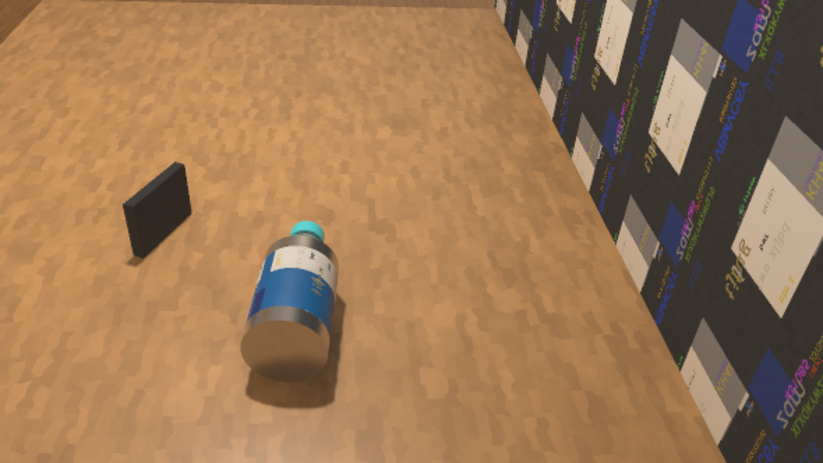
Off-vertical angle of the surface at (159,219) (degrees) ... 0
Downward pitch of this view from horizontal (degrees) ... 36
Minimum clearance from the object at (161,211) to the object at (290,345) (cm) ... 12.2
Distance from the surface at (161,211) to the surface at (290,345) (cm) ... 22.1
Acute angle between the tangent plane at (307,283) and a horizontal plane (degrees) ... 24
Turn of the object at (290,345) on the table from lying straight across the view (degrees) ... 90
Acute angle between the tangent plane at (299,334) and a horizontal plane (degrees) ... 90
